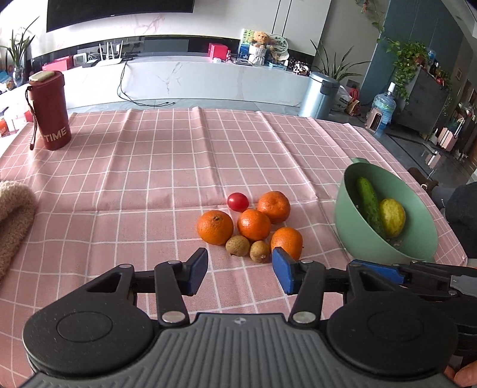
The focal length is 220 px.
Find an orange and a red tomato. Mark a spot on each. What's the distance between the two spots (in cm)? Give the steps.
Orange: pixel (214, 224), depth ~ 25.2 cm
Red tomato: pixel (237, 201), depth ~ 30.2 cm
Gap across the image ~ 3.7 cm
Depth gap = 30.2 - 25.2 = 5.0 cm
Straight-line distance = sqrt(gap across the image**2 + depth gap**2) = sqrt(3.7**2 + 5.0**2) = 6.2 cm
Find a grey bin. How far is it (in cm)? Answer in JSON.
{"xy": [320, 96], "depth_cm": 144.5}
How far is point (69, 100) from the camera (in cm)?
119.0
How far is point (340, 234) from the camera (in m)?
0.288
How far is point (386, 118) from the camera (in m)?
1.959
